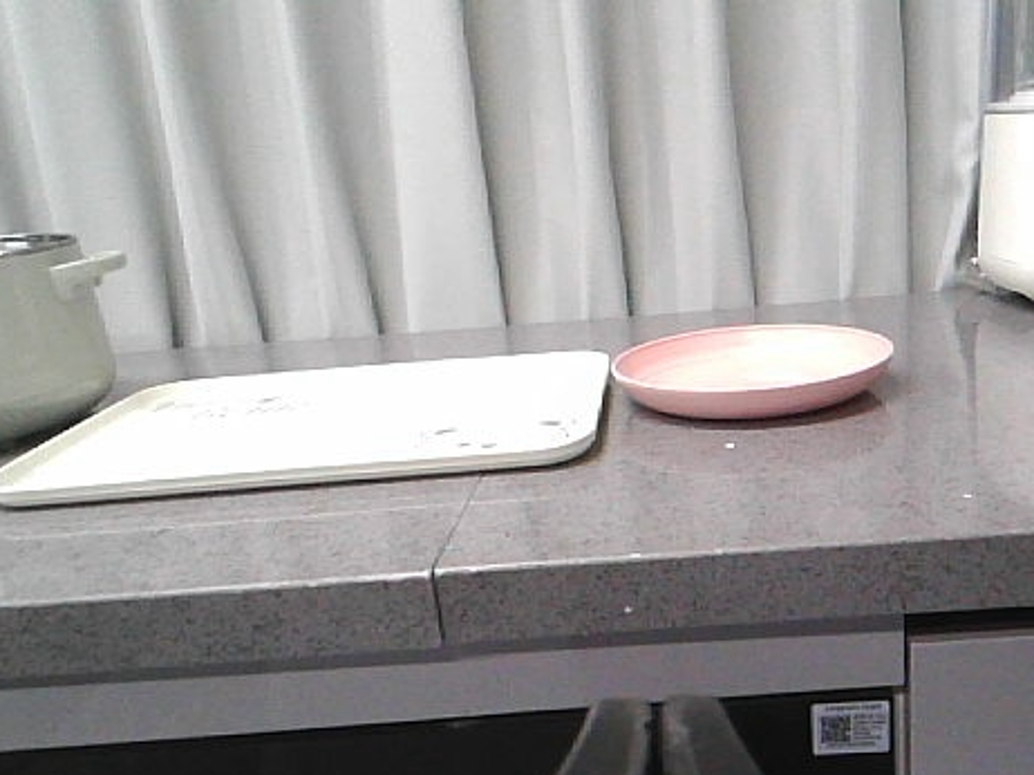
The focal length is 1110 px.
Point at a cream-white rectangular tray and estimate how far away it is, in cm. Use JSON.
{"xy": [511, 431], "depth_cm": 73.6}
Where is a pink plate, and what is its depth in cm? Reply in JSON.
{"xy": [744, 370], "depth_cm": 83.6}
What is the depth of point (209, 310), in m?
1.145
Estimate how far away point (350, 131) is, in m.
1.090
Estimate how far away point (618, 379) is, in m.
0.756
